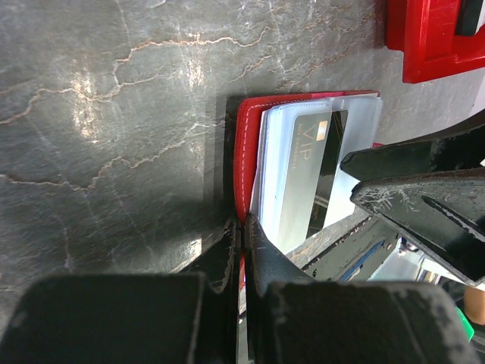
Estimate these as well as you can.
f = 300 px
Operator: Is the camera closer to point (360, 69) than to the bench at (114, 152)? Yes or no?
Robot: No
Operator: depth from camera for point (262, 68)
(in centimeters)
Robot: 13.3 centimetres
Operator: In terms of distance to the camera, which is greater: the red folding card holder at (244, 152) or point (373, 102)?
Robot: Point (373, 102)
